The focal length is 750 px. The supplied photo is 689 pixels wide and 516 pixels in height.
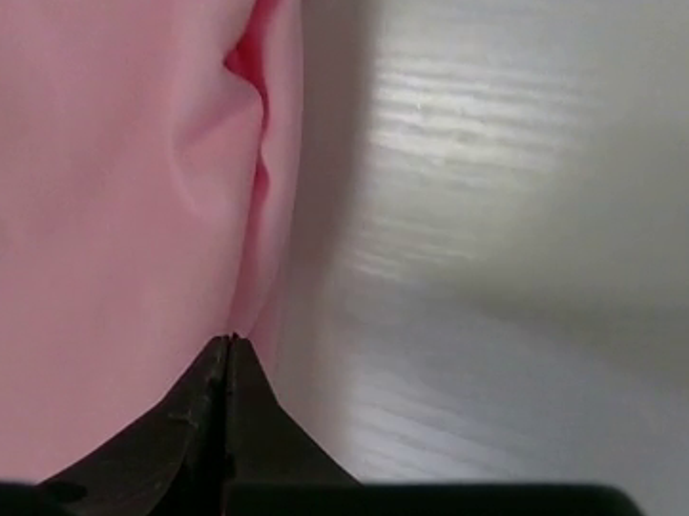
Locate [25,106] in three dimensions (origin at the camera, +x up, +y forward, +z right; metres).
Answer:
(0.036, 0.171, -0.076)

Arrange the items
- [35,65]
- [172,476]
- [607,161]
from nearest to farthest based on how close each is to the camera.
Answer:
1. [172,476]
2. [607,161]
3. [35,65]

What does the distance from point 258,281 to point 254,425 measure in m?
0.064

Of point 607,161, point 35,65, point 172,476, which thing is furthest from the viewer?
point 35,65

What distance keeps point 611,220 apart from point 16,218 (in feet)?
0.442

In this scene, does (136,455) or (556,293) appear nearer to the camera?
(136,455)

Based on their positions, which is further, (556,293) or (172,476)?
(556,293)

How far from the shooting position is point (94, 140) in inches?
6.58

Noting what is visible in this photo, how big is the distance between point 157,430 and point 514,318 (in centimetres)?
8.9

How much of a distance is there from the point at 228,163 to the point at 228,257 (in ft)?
0.064

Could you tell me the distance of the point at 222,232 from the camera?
0.156m

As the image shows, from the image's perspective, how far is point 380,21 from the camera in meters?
0.158

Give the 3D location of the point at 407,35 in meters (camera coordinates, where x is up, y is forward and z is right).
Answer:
(0.046, 0.156, 0.013)

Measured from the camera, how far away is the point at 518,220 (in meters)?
0.155

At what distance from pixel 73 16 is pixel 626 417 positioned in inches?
5.66

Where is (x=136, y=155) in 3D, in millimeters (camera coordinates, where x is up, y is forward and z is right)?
(23, 164, -47)

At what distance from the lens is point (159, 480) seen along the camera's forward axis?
0.078 meters

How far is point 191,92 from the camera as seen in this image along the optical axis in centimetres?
15.2

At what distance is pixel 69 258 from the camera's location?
6.86 inches

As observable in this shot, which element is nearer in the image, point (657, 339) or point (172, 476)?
point (172, 476)

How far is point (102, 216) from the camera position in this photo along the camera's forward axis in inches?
6.67

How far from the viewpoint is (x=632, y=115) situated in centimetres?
14.3

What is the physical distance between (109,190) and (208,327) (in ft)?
0.132
